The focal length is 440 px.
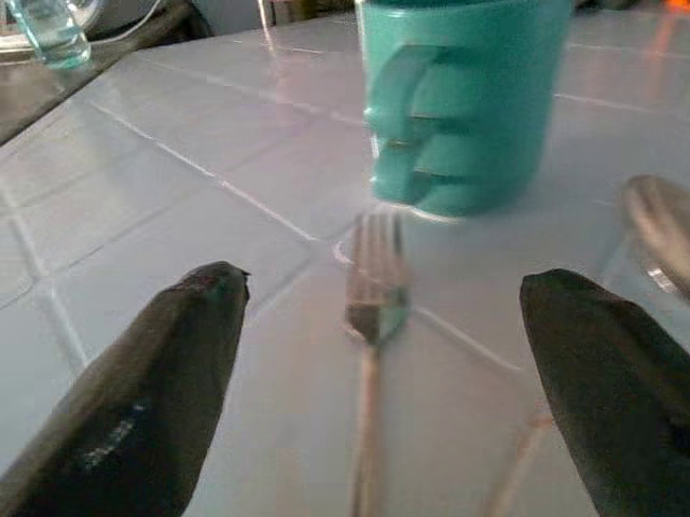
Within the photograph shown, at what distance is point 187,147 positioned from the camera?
313mm

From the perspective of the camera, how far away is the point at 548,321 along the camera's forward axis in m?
0.09

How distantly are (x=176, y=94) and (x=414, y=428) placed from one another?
1.320 feet

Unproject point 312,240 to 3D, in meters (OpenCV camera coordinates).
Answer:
(-0.016, -0.005, 0.204)

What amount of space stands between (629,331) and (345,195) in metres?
0.17

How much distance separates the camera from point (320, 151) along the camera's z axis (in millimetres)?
273

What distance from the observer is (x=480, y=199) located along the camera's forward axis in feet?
0.59

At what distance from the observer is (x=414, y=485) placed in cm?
11.6

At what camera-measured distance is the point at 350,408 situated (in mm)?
135

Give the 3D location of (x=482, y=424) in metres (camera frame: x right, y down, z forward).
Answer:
(0.039, 0.050, 0.126)

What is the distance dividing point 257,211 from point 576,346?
0.586 feet

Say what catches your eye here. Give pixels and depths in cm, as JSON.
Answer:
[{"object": "fork", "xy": [372, 313], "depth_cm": 16.3}]

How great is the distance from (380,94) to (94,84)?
501 mm

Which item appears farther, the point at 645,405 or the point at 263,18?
the point at 263,18

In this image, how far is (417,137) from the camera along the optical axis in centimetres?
15.6

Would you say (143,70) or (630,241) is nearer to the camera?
(630,241)

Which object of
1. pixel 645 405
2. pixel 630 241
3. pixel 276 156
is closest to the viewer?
pixel 645 405

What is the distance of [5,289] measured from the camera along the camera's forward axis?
0.21 m
